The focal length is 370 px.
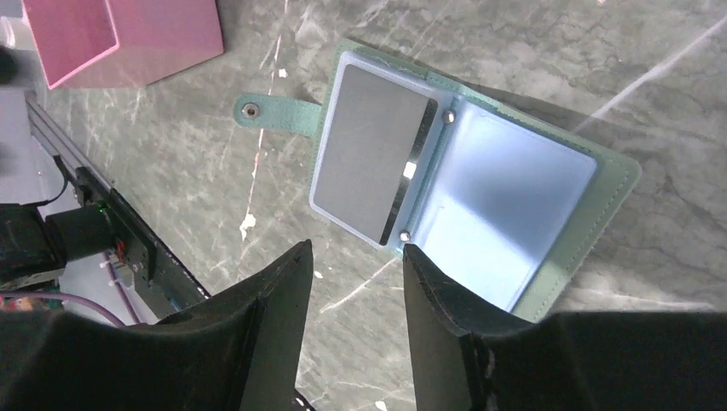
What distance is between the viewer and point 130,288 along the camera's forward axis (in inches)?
20.98

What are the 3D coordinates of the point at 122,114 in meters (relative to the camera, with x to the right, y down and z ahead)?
(-0.272, -0.098, 0.404)

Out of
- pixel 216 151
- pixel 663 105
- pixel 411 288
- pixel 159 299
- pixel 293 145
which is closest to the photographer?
pixel 411 288

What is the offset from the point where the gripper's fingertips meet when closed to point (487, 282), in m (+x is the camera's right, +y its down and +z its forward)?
(0.059, 0.017, 0.020)

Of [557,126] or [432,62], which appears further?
[432,62]

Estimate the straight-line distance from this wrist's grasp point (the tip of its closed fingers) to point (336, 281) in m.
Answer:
0.12

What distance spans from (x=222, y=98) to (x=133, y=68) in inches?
2.53

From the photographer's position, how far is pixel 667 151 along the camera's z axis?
0.14 m

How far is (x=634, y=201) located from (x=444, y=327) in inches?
4.89

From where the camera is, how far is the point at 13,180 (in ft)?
2.09

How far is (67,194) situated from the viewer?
0.58m

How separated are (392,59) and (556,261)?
12.5 centimetres

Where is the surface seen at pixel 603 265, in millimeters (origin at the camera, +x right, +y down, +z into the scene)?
(101, 26, 160)

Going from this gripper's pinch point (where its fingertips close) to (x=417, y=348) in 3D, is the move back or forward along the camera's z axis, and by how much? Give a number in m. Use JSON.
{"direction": "back", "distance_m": 0.052}

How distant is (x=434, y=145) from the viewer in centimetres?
18.0

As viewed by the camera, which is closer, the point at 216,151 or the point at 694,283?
the point at 694,283

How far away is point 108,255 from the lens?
0.55m

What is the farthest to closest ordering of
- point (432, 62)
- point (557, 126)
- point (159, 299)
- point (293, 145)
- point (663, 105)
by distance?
point (159, 299) > point (293, 145) > point (432, 62) > point (557, 126) > point (663, 105)

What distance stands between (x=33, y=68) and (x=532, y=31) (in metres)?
0.71

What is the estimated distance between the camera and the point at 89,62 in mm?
240

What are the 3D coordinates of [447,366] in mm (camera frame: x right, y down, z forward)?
(13, 26, 60)

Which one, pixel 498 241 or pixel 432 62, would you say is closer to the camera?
pixel 498 241

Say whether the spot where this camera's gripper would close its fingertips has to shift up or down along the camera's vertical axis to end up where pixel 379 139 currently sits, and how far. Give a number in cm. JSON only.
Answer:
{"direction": "up", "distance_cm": 5.2}

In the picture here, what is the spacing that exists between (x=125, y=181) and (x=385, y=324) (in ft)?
1.25

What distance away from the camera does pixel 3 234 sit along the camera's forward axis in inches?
15.07

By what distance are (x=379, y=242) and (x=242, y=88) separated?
157mm

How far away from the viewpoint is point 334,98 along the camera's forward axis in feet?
0.66
